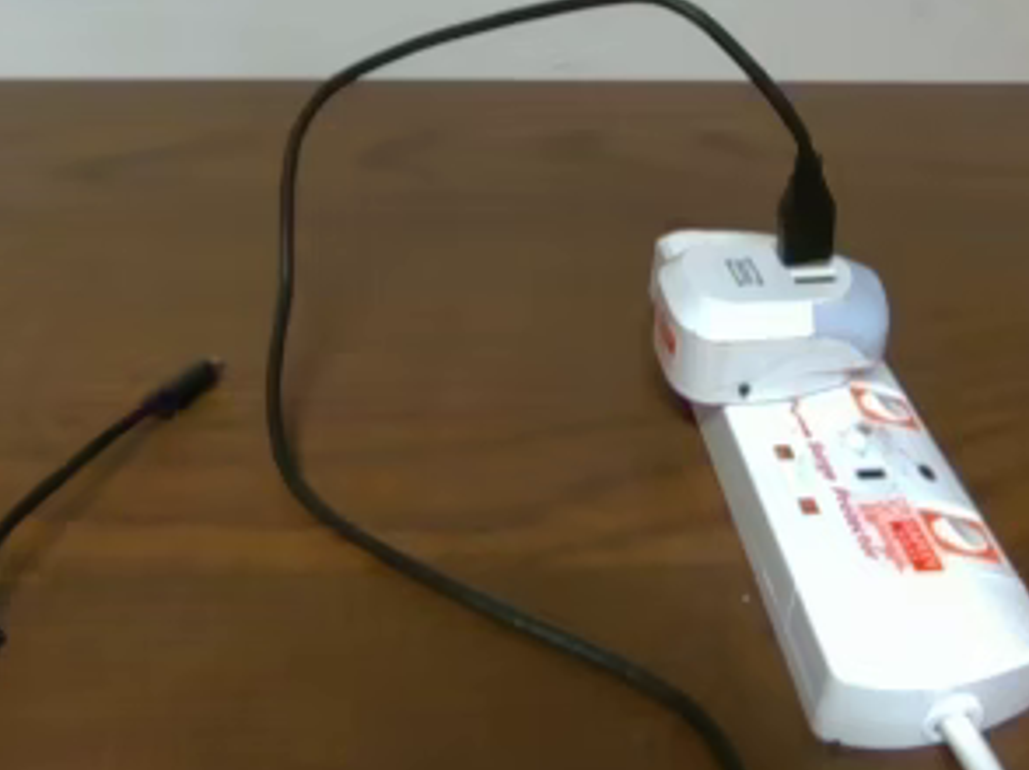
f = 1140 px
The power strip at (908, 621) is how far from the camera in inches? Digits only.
10.8
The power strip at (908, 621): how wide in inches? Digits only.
2.4
